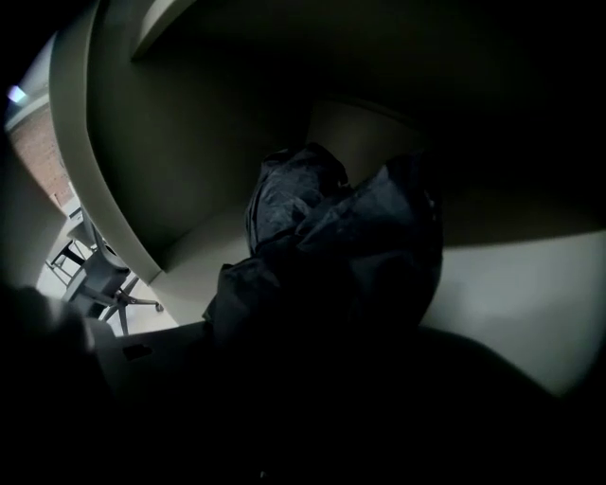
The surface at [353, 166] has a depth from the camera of 306 mm.
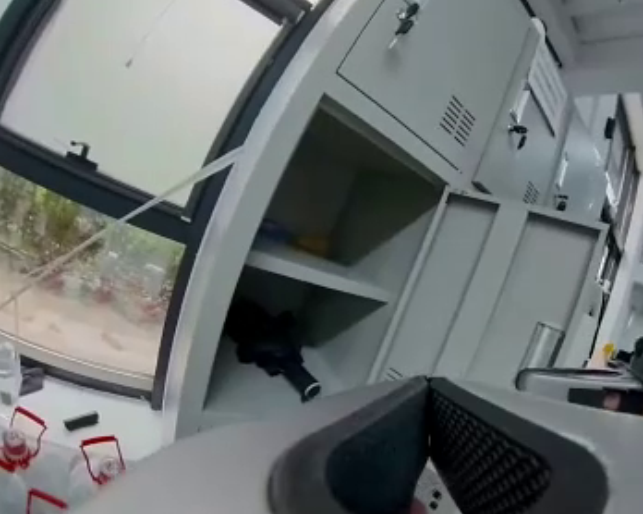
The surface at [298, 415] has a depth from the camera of 83 mm.
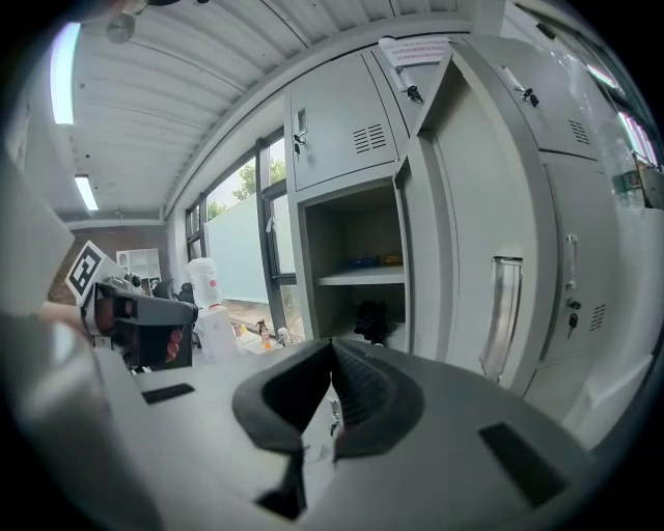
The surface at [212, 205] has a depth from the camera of 2107 mm.
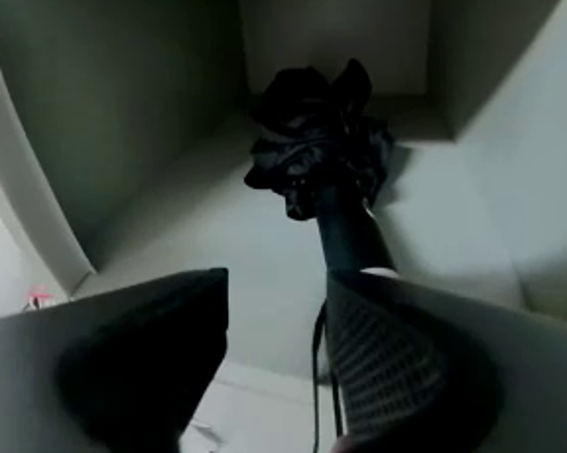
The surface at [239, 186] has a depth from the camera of 255 mm.
